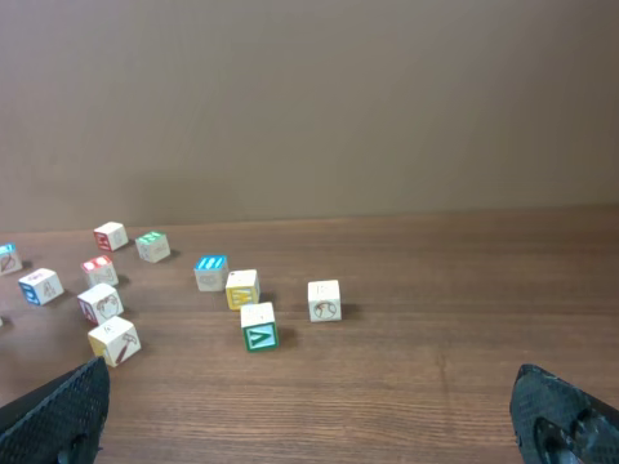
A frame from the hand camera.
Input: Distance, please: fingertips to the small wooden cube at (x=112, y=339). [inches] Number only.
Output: 12.9
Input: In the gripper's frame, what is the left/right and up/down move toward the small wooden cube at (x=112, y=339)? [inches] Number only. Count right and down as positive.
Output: (-6.9, 6.6)
